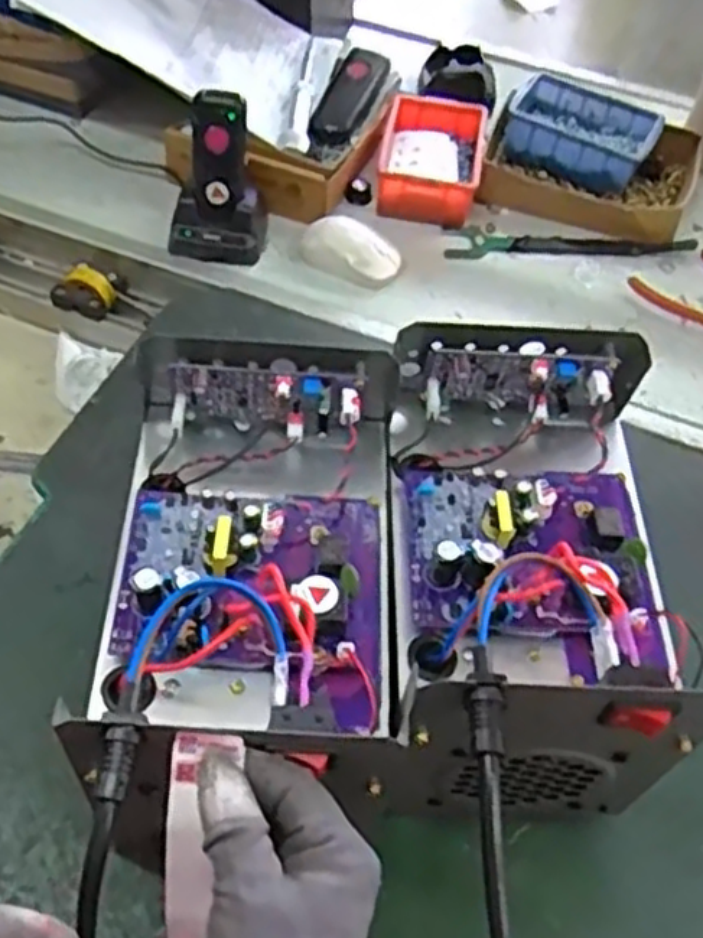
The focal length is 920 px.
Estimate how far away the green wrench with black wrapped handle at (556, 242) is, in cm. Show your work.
Edge pixels: (447, 249), (698, 247)
True size ≈ 24.9 cm
Size in pixels = √((698 − 447)² + (249 − 247)²) = 251 px
Distance from the camera = focal length × true size / size in pixels = 920 × 24.9 / 251 = 91.3 cm
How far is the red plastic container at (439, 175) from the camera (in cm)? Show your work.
Edge pixels: (440, 98), (420, 222)
True size ≈ 12.9 cm
Size in pixels = √((440 − 420)² + (222 − 98)²) = 126 px
Distance from the camera = focal length × true size / size in pixels = 920 × 12.9 / 126 = 94.2 cm
